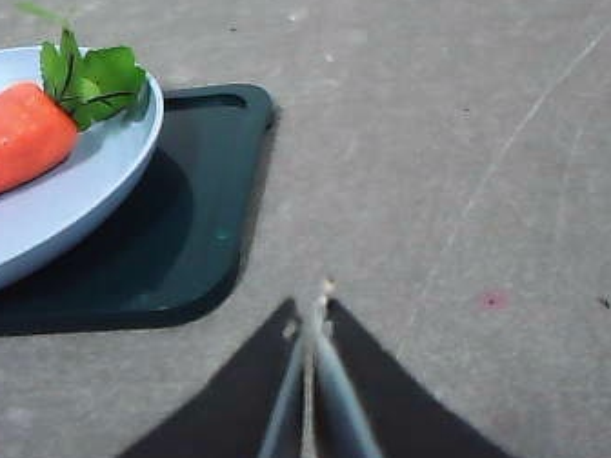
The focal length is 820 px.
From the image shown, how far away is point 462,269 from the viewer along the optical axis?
0.981 ft

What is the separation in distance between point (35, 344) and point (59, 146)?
0.323ft

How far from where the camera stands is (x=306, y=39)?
1.505 feet

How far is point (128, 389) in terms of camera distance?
281 mm

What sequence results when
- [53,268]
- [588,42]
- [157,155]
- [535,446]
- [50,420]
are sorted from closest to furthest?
[535,446], [50,420], [53,268], [157,155], [588,42]

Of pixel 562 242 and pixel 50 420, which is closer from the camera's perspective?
pixel 50 420

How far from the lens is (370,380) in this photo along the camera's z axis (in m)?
0.101

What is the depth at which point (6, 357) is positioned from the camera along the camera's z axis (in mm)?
301

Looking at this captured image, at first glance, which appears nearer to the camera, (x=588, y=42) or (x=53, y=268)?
(x=53, y=268)

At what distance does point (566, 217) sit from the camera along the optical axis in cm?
31.2

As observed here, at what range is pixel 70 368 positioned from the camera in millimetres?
293

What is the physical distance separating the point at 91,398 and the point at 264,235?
0.092 metres

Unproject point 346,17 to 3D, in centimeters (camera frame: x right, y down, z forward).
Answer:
(2.4, -12.5, 47.4)

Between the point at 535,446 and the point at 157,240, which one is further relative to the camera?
the point at 157,240

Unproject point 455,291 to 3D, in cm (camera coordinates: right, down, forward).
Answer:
(5.3, 2.2, 29.2)

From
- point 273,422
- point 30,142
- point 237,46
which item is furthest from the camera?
point 237,46

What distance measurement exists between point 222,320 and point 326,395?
0.190 m

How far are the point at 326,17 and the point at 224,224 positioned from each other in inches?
7.85

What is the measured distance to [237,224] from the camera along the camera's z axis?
0.327m

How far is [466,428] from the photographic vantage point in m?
0.091

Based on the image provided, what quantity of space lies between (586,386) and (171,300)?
143 millimetres

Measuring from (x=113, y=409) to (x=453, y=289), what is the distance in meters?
0.122

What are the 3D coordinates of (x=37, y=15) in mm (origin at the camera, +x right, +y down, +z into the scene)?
(-180, -143, 542)
